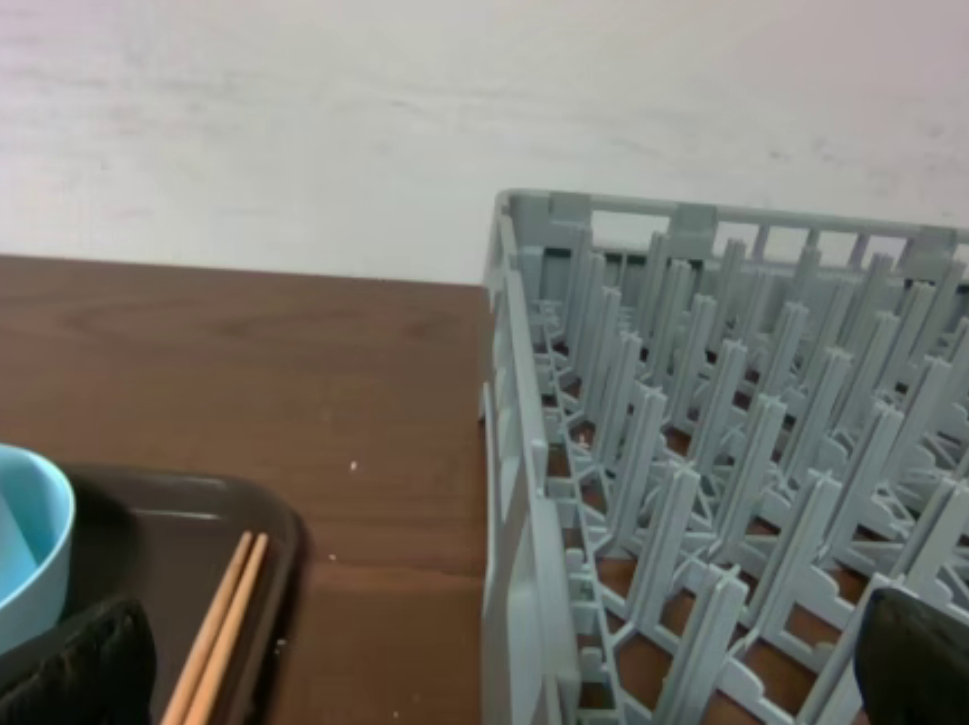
To line up the gripper with the wooden chopstick at column 213, row 618, which way, left or right, should the gripper be moved in the camera's view? Left
Do you agree or disagree: the gripper isn't to the left of the wooden chopstick at column 213, row 618 in the wrist camera image. Agree
Someone facing the camera is told to glance toward the brown serving tray at column 164, row 520. With 12 o'clock straight ahead, should they glance nearer 3 o'clock or 9 o'clock? 3 o'clock
